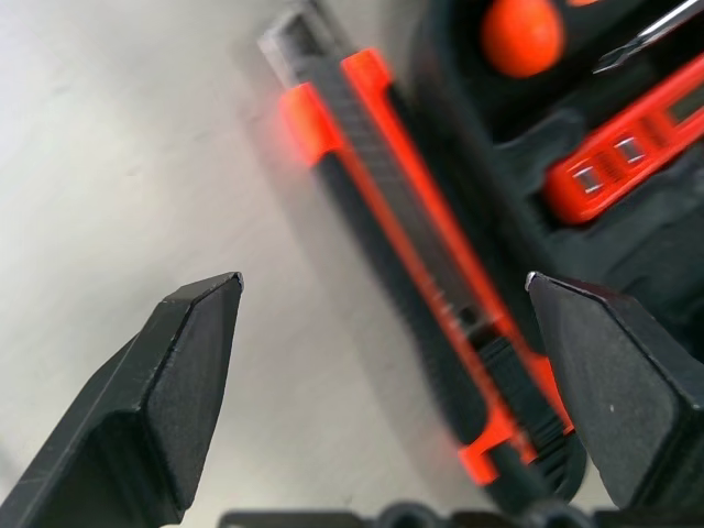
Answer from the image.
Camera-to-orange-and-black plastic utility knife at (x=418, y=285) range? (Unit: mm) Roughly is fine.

126

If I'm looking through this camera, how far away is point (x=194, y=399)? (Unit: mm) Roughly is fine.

74

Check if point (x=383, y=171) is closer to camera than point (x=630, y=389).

no

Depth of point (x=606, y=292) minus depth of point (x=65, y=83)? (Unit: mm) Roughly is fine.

-42

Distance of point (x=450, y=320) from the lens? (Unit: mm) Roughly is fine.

127

